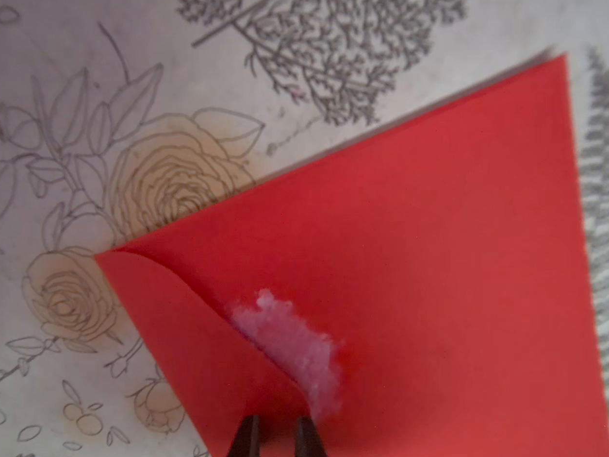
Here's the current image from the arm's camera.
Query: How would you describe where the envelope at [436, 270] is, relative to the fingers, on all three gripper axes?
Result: 0.035 m to the right; 0.048 m up; 0.004 m forward.
